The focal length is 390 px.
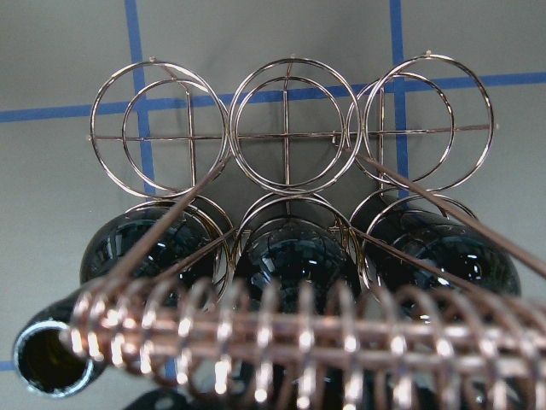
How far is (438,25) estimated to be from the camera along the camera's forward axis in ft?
1.171

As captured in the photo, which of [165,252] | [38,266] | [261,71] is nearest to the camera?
[165,252]

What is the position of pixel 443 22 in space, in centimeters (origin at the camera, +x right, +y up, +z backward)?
(15.0, 16.3, -35.7)

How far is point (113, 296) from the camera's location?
0.448ft

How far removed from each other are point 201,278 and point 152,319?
0.102 m

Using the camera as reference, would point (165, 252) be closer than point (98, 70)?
Yes

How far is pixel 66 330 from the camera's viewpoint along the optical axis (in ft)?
0.384

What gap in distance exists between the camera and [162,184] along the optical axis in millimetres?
368

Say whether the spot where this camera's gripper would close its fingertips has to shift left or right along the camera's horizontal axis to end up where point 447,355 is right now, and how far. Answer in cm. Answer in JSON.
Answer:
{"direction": "right", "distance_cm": 3.8}

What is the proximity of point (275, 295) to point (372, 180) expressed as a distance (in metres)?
0.209

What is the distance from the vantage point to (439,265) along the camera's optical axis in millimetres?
209

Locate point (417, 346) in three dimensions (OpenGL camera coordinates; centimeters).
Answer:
(4.1, -4.2, -11.6)

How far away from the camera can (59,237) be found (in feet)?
1.222

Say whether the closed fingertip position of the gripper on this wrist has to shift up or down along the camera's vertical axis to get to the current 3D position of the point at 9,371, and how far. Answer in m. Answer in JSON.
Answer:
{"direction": "down", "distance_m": 0.107}

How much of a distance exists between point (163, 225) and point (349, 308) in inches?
4.18

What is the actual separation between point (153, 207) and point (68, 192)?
186mm

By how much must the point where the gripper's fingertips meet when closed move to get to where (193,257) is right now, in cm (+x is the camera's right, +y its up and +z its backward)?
(-5.5, 3.1, -4.6)

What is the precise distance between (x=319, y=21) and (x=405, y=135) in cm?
13.0

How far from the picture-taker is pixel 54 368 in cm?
12.2

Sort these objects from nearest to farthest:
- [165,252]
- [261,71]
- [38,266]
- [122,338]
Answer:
[122,338] < [165,252] < [261,71] < [38,266]

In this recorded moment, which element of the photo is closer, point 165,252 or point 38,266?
point 165,252

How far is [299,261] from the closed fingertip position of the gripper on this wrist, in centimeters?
5.3

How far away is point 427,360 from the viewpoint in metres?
0.114

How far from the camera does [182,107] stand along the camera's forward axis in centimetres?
36.0

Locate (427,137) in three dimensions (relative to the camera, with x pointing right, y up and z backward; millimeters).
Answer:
(140, 61, -368)

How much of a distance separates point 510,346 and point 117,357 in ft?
0.381
